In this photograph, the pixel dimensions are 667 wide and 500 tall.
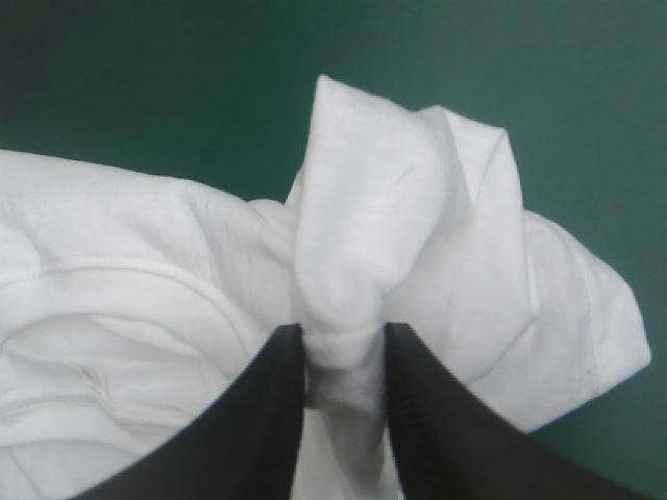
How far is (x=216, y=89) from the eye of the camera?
8.38 inches

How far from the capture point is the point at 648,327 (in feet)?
0.541

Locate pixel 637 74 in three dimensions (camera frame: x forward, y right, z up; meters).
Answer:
(0.167, 0.098, 0.049)

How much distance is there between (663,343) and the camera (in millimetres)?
164

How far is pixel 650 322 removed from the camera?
165mm

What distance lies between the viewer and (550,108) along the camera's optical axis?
0.573 ft

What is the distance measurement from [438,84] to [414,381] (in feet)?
0.412

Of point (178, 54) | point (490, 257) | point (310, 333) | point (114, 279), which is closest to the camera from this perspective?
point (310, 333)

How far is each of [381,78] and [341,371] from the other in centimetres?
11.9

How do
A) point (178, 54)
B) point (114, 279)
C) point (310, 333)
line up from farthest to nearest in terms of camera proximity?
point (178, 54) → point (114, 279) → point (310, 333)

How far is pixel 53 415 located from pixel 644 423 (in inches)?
7.77

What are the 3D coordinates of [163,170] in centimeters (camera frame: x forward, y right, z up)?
(22.0, -7.2, 2.4)

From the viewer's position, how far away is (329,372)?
0.114 m

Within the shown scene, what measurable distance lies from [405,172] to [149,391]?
11.9 centimetres

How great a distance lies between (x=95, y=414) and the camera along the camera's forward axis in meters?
0.183

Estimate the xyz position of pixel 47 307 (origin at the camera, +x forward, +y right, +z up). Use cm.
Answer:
(18.4, -10.1, -2.9)

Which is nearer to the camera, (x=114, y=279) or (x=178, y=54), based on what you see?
(x=114, y=279)

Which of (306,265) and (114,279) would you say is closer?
(306,265)

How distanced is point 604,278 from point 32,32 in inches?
10.27

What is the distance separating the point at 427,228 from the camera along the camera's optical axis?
0.406ft

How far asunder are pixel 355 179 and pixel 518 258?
5.7cm

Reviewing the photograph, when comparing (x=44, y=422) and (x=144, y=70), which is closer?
(x=44, y=422)

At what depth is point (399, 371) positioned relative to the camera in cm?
9.8
